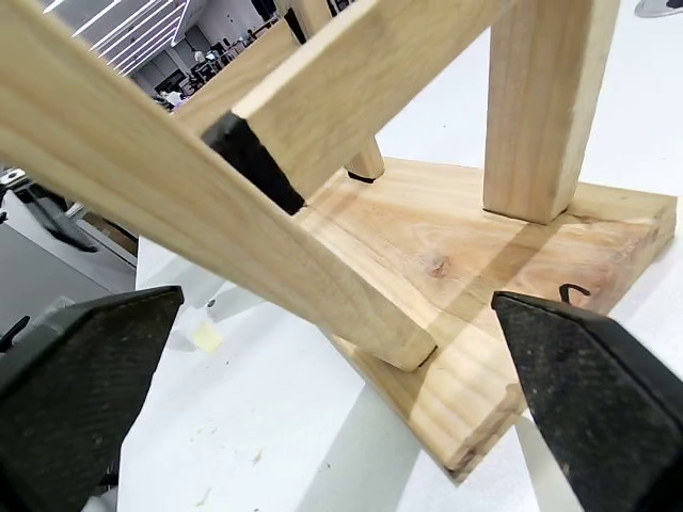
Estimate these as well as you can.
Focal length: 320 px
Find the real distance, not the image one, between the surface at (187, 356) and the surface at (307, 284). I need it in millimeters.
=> 237 mm
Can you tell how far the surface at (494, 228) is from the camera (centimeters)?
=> 15.9 cm
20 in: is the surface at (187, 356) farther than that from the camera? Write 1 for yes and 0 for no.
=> 0
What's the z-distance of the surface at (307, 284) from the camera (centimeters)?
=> 7.4 cm
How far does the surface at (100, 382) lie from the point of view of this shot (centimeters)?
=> 6.6 cm
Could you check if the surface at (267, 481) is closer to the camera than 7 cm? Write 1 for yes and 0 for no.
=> 0
